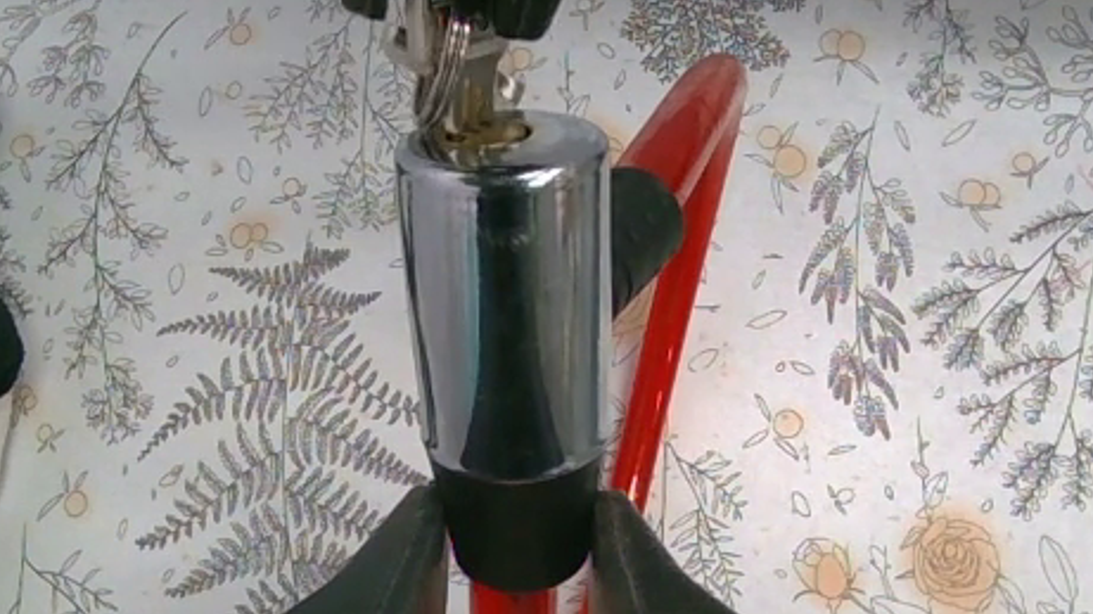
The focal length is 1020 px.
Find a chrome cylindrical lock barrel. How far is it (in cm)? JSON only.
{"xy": [499, 190], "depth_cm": 10.7}
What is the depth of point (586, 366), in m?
0.122
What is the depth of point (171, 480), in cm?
33.8
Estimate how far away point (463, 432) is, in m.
0.124
